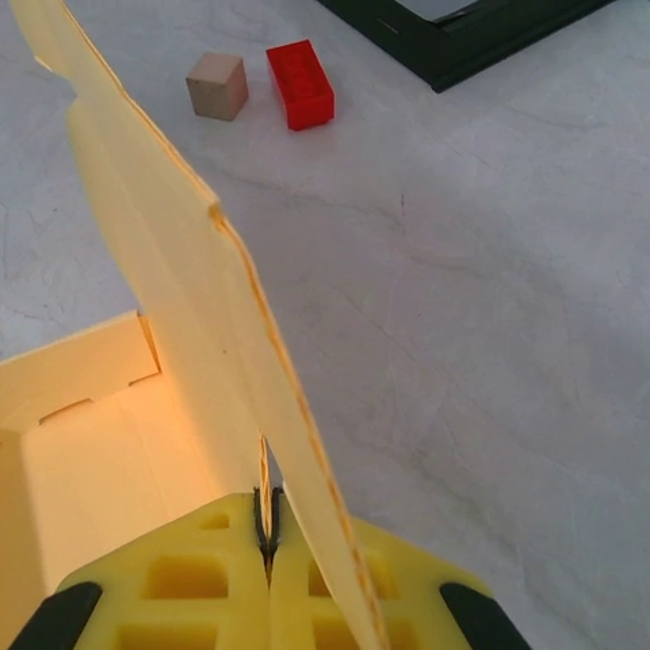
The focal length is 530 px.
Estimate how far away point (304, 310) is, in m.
0.29
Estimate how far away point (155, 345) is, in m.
0.26
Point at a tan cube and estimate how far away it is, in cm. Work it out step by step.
Position in the image: (217, 85)
Edge pixels: (213, 118), (221, 55)
Span in the image = sqrt((221 - 213)^2 + (118 - 55)^2) = 64 px
True span ≈ 4.1 cm
Distance = focal length * true span / span in the image = 530 * 4.1 / 64 = 34.0 cm
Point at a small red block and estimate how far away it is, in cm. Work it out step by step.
Position in the image: (299, 84)
Edge pixels: (278, 92), (326, 77)
Span in the image = sqrt((326 - 278)^2 + (92 - 77)^2) = 50 px
True span ≈ 3.3 cm
Distance = focal length * true span / span in the image = 530 * 3.3 / 50 = 35.0 cm
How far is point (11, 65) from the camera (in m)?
0.44
